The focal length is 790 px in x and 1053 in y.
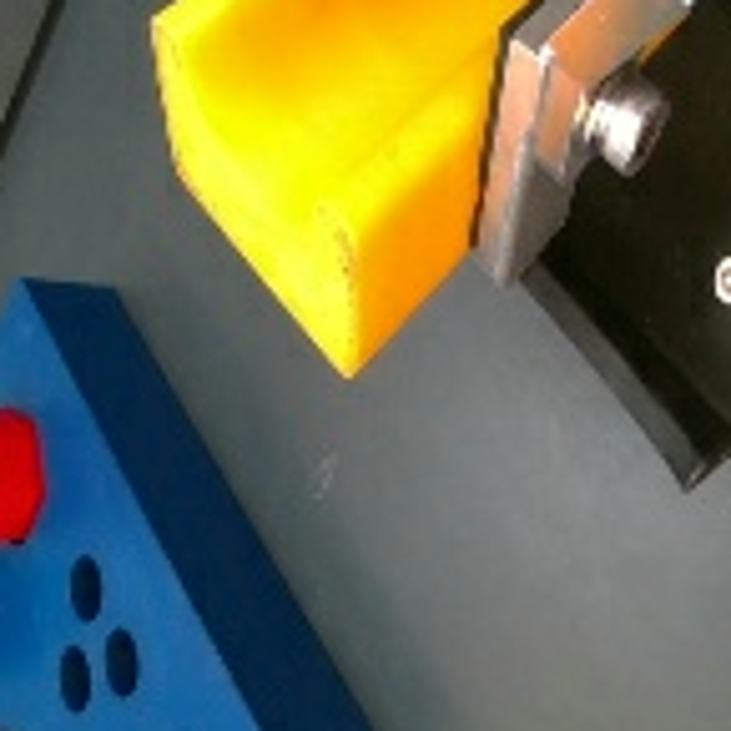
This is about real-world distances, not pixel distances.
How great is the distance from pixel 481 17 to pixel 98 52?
277 millimetres

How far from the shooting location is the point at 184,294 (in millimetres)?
343

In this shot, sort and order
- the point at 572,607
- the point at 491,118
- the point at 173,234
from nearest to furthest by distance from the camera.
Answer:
the point at 491,118 < the point at 572,607 < the point at 173,234

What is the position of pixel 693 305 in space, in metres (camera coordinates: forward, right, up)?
(0.230, 0.095, 0.013)

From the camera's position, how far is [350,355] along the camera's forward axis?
125 mm

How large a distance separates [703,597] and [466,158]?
6.32 inches

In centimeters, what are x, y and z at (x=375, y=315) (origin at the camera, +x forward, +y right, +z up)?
(12.3, 0.2, 0.6)

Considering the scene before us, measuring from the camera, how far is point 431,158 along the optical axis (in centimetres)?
11.6

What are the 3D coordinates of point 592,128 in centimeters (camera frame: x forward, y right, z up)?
(10.6, 3.1, 2.4)

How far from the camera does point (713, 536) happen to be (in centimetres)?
23.5

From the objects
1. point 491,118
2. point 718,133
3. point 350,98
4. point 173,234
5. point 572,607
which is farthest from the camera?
point 173,234

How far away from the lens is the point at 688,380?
0.755 feet

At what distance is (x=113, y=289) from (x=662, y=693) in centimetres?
25.9

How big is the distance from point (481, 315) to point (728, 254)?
80 mm

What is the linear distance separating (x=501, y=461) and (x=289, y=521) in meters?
0.090

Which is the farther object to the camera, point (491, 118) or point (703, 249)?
point (703, 249)

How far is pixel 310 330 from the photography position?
0.132 metres

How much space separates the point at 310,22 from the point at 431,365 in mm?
155

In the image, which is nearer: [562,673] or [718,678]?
[718,678]

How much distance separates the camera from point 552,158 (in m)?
0.111

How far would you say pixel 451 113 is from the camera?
119 millimetres

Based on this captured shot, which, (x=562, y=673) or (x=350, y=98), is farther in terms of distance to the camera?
(x=562, y=673)

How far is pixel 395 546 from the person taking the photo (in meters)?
0.289
